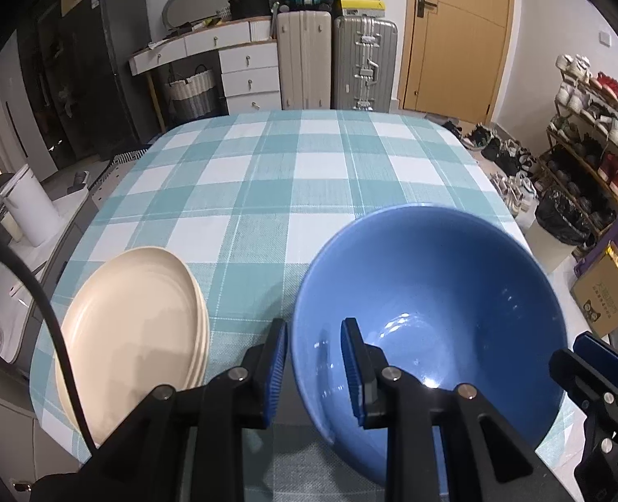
Question: Tell me the distance from the viewpoint to the point at column 418, row 213.
Answer: 154 mm

Question: Camera-to-point at column 482, row 372 range?
Answer: 143 mm

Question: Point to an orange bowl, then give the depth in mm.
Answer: not visible

Question: Where in the image do you see the blue bowl, and how far from the camera (in mm)?
Answer: column 431, row 316, 175 mm

Question: Where in the image can you see any tabletop?
Answer: column 250, row 184

